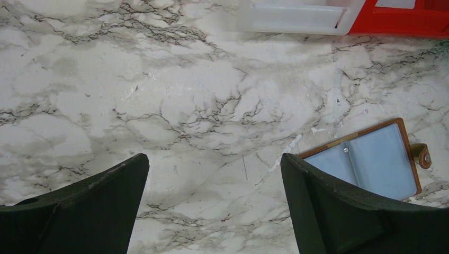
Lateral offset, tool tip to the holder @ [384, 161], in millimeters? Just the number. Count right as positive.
203
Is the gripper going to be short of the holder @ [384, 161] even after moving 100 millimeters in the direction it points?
nope
